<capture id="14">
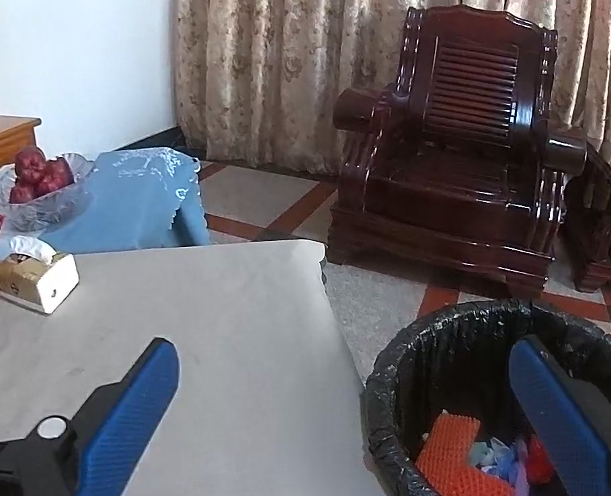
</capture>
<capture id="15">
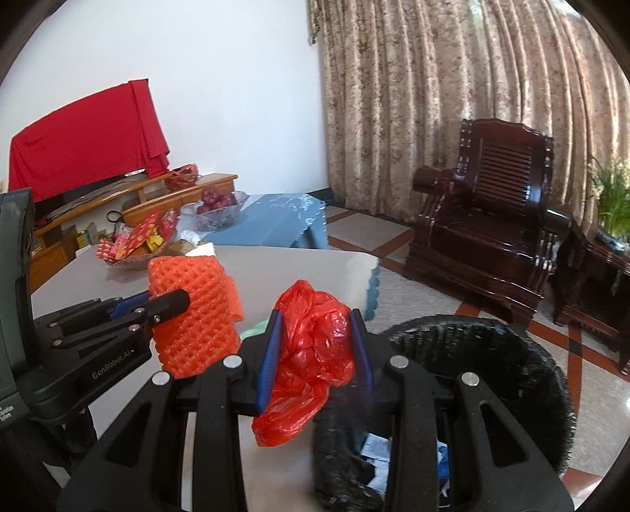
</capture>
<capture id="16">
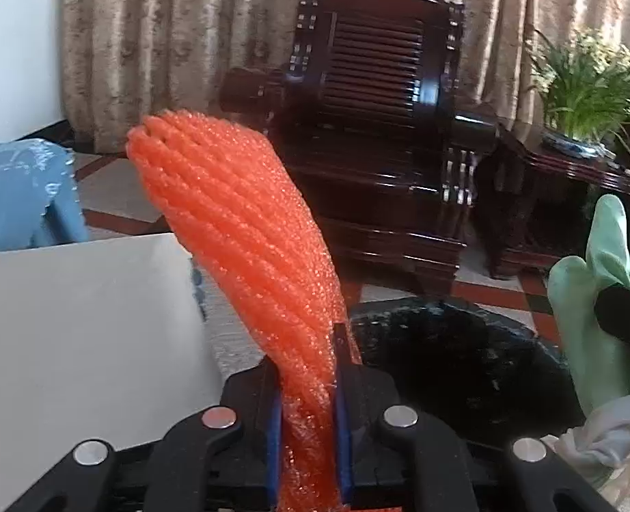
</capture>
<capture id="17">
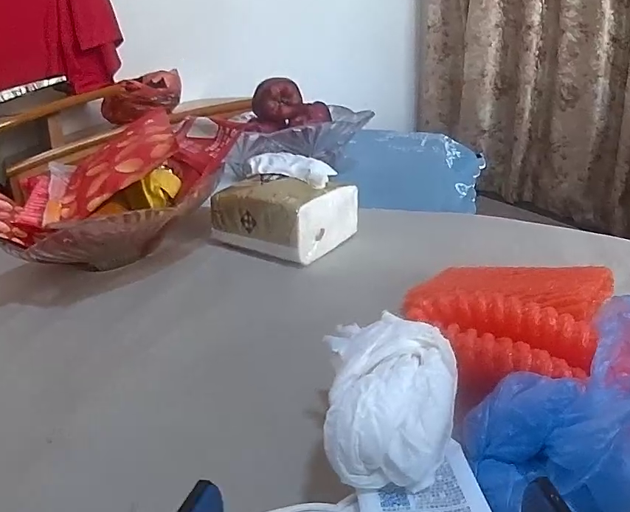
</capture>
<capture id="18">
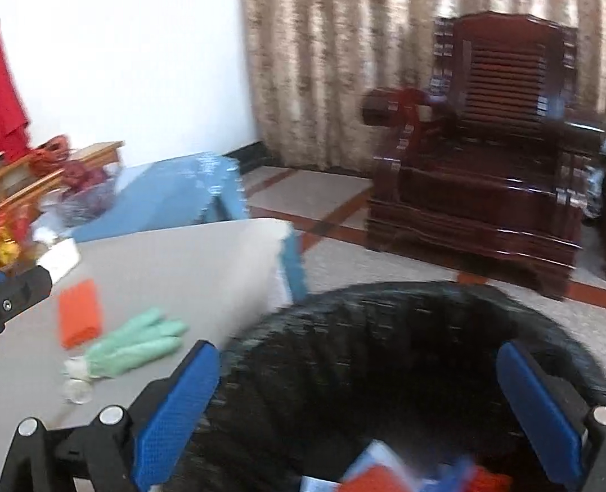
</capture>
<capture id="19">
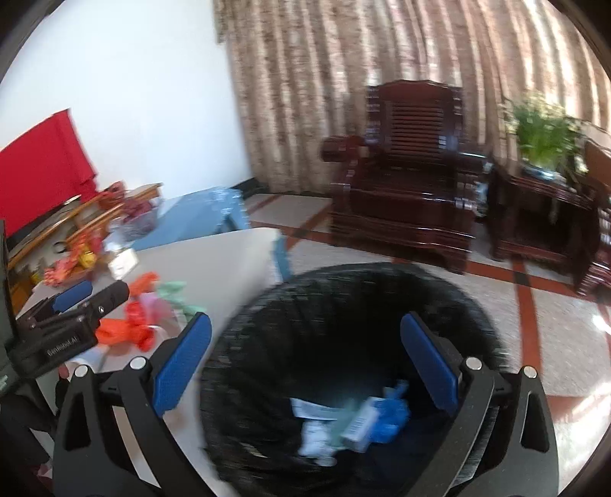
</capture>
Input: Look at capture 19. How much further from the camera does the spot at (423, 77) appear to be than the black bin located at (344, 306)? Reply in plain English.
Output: Seen from the camera, the spot at (423, 77) lies further off than the black bin located at (344, 306) by about 80.1 centimeters.
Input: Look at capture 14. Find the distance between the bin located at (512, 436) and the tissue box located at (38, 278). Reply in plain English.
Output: As the crow flies, the bin located at (512, 436) to the tissue box located at (38, 278) is 71.5 centimeters.
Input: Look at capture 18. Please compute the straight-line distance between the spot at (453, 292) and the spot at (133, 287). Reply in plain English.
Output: distance from the spot at (453, 292) to the spot at (133, 287) is roughly 41.4 centimeters
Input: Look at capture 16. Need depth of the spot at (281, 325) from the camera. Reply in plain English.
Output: The depth of the spot at (281, 325) is 9.7 centimeters.
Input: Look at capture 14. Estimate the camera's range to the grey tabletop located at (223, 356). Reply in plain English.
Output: The depth at the grey tabletop located at (223, 356) is 46.0 centimeters.
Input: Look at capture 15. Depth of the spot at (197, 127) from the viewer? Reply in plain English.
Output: Looking through the camera, the spot at (197, 127) is about 156.0 centimeters away.
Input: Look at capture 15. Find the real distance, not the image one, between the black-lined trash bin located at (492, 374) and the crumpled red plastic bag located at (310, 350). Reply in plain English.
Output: distance from the black-lined trash bin located at (492, 374) to the crumpled red plastic bag located at (310, 350) is roughly 35.0 centimeters
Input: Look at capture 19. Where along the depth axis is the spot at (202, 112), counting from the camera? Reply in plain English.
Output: Measured from the camera, the spot at (202, 112) is 190.8 centimeters away.
